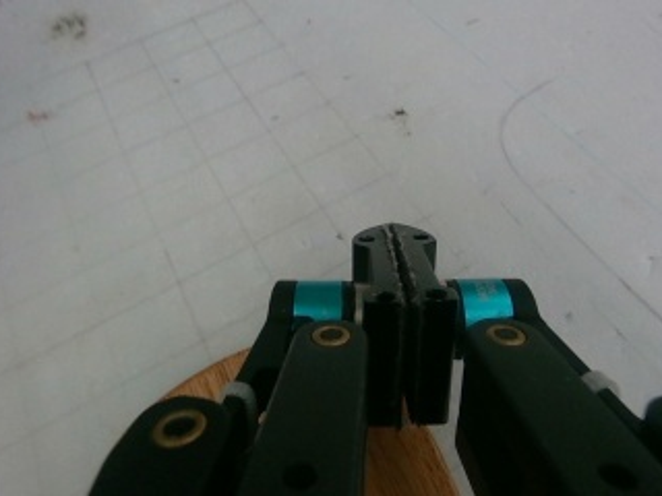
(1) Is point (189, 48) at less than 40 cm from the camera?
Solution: yes
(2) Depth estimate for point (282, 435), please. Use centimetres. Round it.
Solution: Around 5 cm.
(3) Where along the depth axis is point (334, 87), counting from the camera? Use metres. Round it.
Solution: 0.17 m or so.
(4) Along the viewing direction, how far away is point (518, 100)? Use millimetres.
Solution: Around 153 mm.
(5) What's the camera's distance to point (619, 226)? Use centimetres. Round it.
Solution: I'd say 13 cm.
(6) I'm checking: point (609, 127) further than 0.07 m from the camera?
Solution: yes
